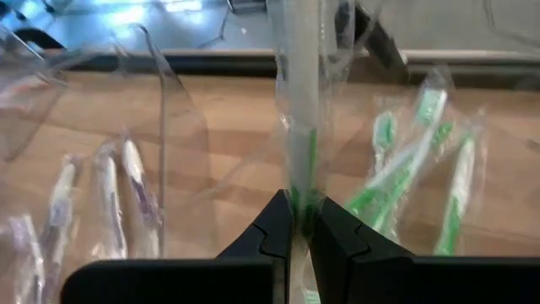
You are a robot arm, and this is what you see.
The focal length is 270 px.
distance camera the spot at pixel 67,139
35.3 cm
Is the spot at pixel 521,73 in front of the spot at pixel 348,241, as seen from the camera? (Y/N)
N
Camera distance of the spot at pixel 468,239?
16.0 cm
Estimate the distance between the camera and the spot at pixel 78,21.
236.2 cm
Tell me the distance between the camera and the spot at pixel 73,35.
226.2 cm
Checking: how far is the spot at pixel 67,139 from the spot at pixel 73,35?
256.0 cm
I want to know how far the spot at pixel 111,176 is from the camera.
28.7 cm
